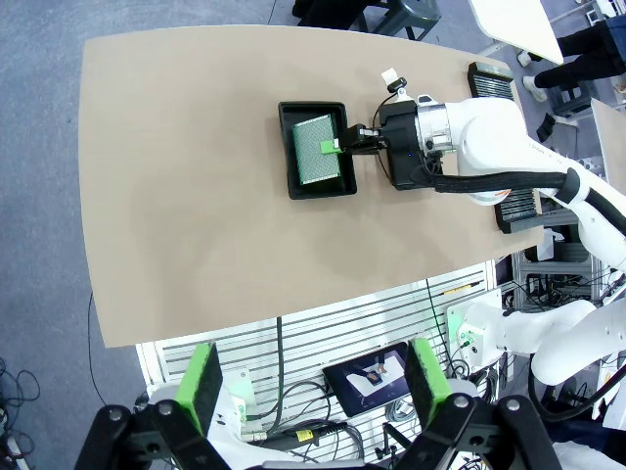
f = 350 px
distance from camera to the surface at (448, 367)?
about 960 millimetres
distance from camera to the surface at (431, 244)?
about 784 millimetres
distance from camera to the surface at (243, 208)?
about 632 millimetres
distance from camera to the surface at (548, 125)?
about 2177 millimetres
distance from camera to the surface at (48, 286)?
about 1167 millimetres
distance from camera to the surface at (248, 95)?
about 637 millimetres
From this vantage point, how far off is the surface at (522, 206)?
about 883 millimetres
